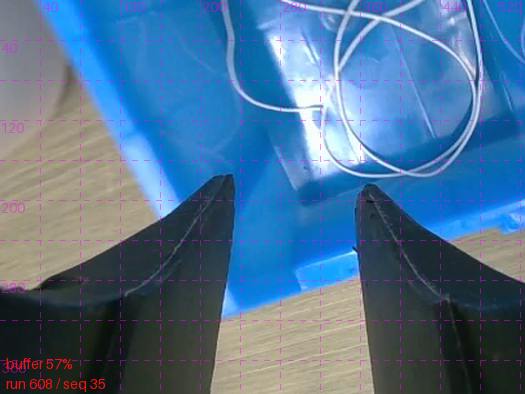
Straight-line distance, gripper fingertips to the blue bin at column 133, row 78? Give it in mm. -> ~74 mm
